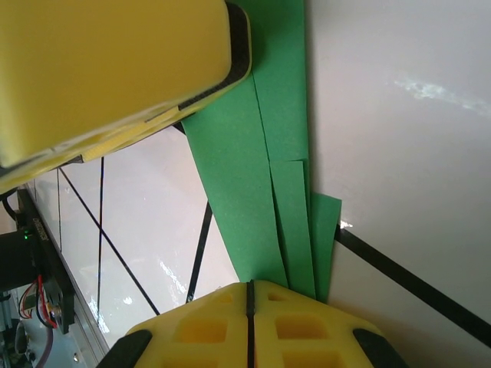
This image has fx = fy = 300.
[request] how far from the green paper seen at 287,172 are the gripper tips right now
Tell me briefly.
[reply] The separation between the fingertips and the green paper seen at 287,172 measures 4.2 centimetres.
